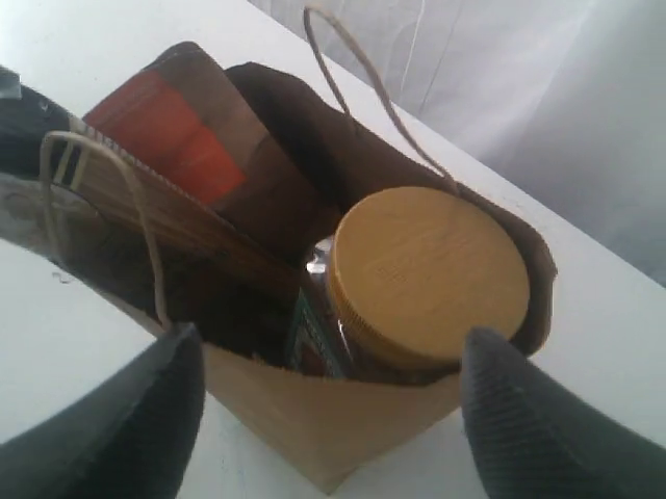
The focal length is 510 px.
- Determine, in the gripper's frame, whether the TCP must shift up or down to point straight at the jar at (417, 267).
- Down
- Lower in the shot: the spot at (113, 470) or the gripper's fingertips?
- The spot at (113, 470)
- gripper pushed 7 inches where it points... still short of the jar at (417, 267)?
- No
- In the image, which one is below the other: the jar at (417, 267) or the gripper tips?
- The gripper tips
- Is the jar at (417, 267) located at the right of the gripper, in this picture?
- Yes
